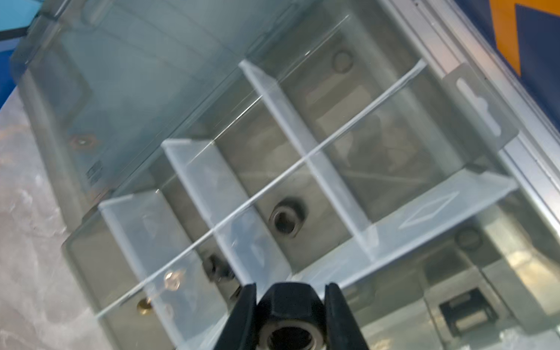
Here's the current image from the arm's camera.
From the camera, how far is the black nut near (292, 324)? (in centimeters) Reply in plain English. Answer: Roughly 7.5 cm.
Looking at this photo, what's the depth of pixel (548, 15)? (in centimeters) Reply in plain English. Answer: 12.7 cm, roughly.
what is distance of the matching nut near (285, 219) to the camera
(in centimeters) Reply in plain English. Answer: 20.3 cm from the camera.
please estimate depth for pixel (108, 32)
(in centimeters) Reply in plain English. Answer: The depth is 23.9 cm.
what is distance of pixel (344, 203) to the camera
(in centimeters) Reply in plain English. Answer: Its depth is about 14.5 cm.
Give me the range from the camera to pixel (132, 116). (in centimeters) Reply in plain English. Answer: I'd say 24.5 cm.
depth of pixel (401, 191)
(in centimeters) Reply in plain English. Answer: The depth is 17.4 cm.
